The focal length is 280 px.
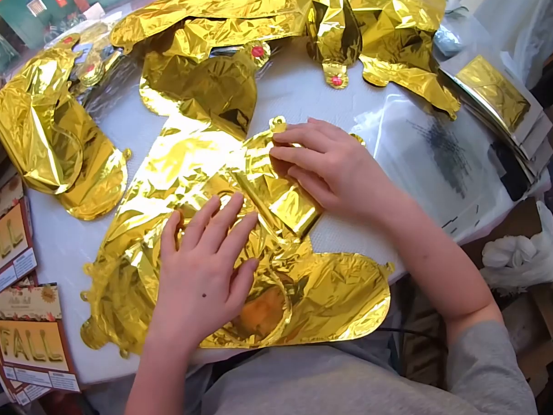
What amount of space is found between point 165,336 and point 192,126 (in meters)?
0.257

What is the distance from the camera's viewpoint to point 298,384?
272mm

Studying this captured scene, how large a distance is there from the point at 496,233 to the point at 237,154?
2.197ft

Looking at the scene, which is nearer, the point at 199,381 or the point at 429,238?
the point at 429,238

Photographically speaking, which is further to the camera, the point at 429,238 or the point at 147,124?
the point at 147,124

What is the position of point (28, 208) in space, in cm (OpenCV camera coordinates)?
(-37.2, -0.6, 30.1)

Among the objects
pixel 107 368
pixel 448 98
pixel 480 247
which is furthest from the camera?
pixel 480 247

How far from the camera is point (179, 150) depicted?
0.341m

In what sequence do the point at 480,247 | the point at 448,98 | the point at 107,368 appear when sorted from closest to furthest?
the point at 107,368
the point at 448,98
the point at 480,247

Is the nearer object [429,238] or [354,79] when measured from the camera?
[429,238]

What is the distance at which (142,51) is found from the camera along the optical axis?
1.111 ft

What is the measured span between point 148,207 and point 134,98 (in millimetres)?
167

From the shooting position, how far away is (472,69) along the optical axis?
379 millimetres

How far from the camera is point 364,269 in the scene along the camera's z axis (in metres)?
0.331

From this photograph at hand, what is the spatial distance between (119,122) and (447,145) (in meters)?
0.491

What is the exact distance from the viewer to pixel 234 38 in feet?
1.054

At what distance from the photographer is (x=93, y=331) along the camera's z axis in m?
0.286

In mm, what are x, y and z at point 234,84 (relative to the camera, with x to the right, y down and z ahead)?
(-50, -152, 321)

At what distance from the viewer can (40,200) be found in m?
0.313

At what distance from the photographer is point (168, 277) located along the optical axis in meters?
0.270

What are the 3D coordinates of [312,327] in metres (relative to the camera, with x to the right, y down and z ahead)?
(0.044, 0.142, 0.312)

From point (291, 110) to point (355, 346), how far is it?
39.0 cm

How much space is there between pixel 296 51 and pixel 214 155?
0.214 meters
